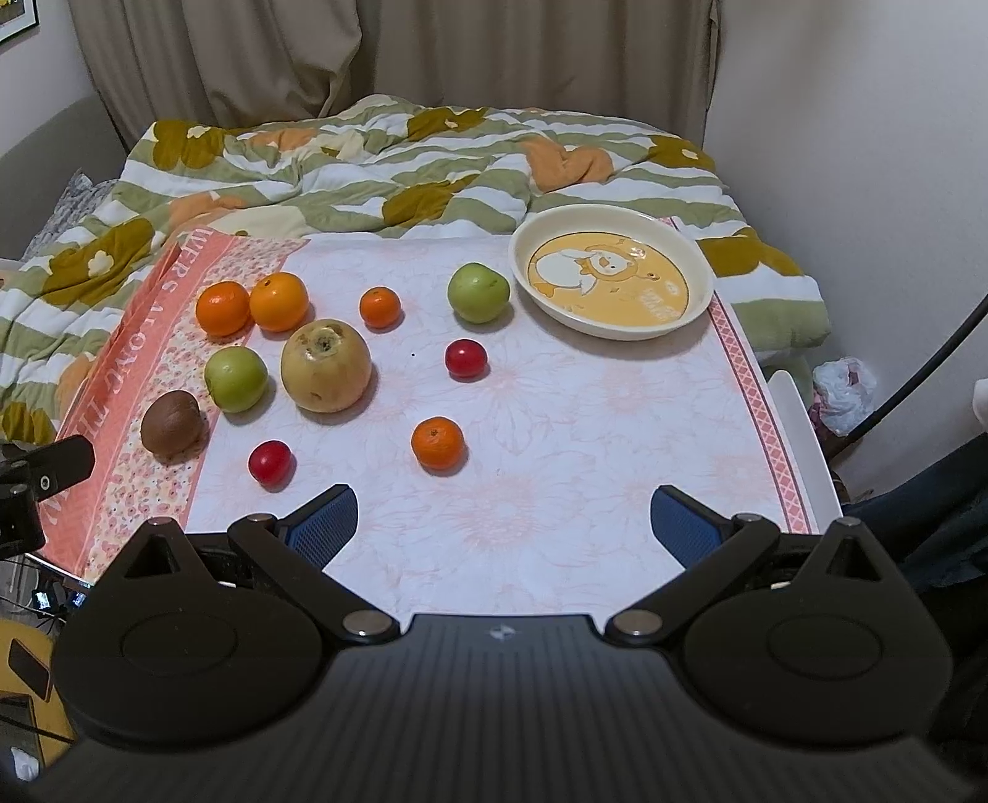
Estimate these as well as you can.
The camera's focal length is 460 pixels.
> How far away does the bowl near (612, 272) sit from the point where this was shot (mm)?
Roughly 452 mm
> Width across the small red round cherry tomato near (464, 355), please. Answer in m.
Roughly 0.033 m
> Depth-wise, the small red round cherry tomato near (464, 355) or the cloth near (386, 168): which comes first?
The small red round cherry tomato
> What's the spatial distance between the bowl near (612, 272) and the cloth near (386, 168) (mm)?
Roughly 763 mm
